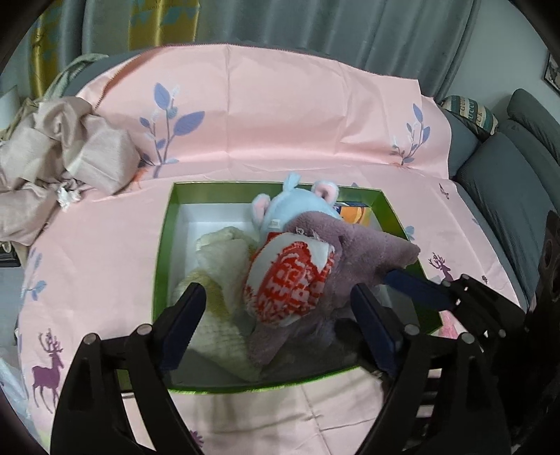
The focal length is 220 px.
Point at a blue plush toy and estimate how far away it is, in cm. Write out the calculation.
Pixel: (271, 215)
Edge pixels: (252, 216), (338, 188)
Size in the image = √((338 − 252)² + (216 − 188)²) = 90 px
Real size ≈ 8.6 cm
Distance = focal length × real size ÷ size in the image = 220 × 8.6 ÷ 90 = 21.0 cm
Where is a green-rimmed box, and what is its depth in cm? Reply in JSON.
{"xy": [189, 191], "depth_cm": 22.2}
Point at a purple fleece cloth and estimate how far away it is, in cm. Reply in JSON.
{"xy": [366, 253], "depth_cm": 16.4}
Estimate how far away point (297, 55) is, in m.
0.335
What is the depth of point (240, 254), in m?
0.179
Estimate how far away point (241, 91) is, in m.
0.316
